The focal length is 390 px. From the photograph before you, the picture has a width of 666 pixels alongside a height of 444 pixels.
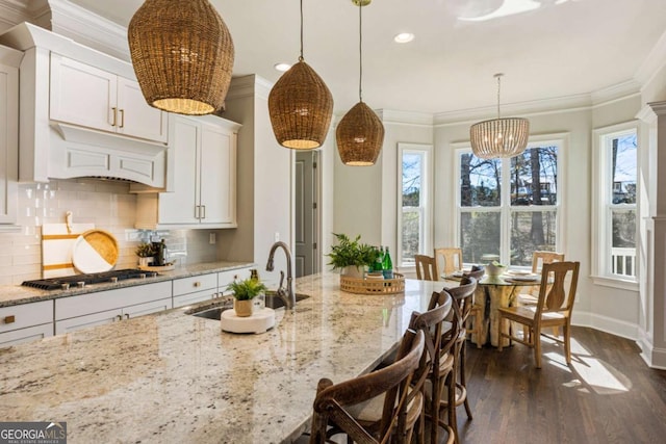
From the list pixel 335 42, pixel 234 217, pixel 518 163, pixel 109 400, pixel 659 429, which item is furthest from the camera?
pixel 518 163

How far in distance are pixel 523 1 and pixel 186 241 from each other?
3.59 meters

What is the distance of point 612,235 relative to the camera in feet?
15.4

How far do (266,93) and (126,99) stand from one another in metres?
1.68

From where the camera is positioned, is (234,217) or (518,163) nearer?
(234,217)

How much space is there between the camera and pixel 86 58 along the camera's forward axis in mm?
2738

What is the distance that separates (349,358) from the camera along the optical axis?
4.45 feet

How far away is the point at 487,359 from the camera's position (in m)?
3.74

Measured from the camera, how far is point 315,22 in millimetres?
3025

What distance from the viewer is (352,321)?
72.4 inches

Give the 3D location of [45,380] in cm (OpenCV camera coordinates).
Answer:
(-85, 47, 115)

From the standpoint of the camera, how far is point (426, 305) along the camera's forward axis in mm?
2217

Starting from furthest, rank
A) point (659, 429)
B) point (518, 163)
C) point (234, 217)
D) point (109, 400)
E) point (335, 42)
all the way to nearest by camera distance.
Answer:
point (518, 163) → point (234, 217) → point (335, 42) → point (659, 429) → point (109, 400)

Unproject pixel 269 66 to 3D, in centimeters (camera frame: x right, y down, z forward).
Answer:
(-64, -157, 392)

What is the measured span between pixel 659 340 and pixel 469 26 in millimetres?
3229

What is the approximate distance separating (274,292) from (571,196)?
4.32 m

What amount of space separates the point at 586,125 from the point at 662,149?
1.52 m

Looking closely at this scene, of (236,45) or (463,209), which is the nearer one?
(236,45)

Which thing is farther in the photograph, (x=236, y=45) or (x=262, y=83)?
(x=262, y=83)

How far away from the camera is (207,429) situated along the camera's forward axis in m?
0.88

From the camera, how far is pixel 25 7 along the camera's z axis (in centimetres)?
274

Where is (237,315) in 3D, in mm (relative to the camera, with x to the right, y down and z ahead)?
(-405, 399, 1656)

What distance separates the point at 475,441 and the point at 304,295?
4.44 ft
